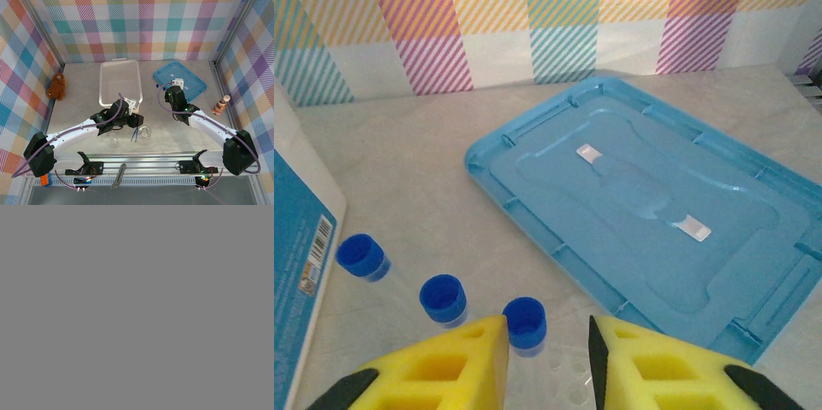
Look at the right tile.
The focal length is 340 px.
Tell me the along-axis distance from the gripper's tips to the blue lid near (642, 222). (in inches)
In the pointing direction, the distance still to close between the jaws and the blue lid near (642, 222) is 8.5 inches.
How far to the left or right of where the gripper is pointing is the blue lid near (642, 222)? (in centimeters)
In the left-right direction, the blue lid near (642, 222) is displaced from the claw by 9.2 centimeters to the right.
